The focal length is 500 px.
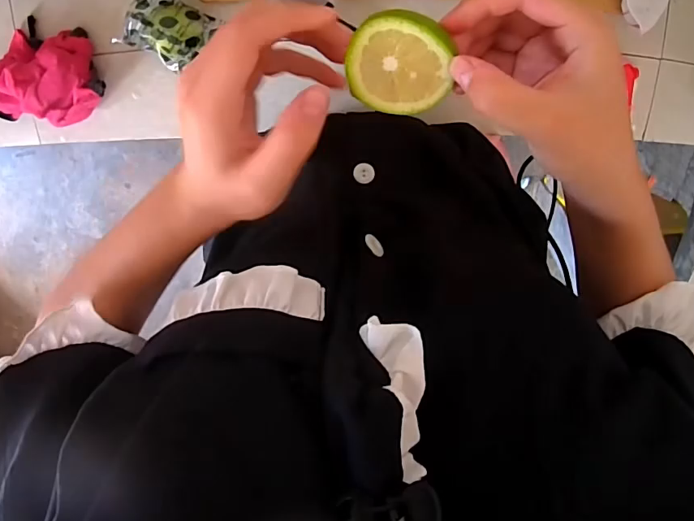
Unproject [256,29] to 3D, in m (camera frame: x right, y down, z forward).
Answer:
(-0.036, -0.094, 0.186)

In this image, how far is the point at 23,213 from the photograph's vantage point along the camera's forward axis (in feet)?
5.411

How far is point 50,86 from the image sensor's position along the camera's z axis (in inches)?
17.77

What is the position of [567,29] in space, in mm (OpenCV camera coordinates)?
(99, -97, 185)

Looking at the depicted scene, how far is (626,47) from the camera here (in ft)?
1.631

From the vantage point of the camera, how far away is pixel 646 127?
0.565 metres

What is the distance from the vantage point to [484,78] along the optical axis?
0.190m

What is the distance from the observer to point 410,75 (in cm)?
20.9

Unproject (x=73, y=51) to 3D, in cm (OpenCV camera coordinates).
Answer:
(-29.9, -22.4, 45.2)

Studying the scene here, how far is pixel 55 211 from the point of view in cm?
163.9

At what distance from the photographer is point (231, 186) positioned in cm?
22.2

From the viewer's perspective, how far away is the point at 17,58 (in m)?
0.456
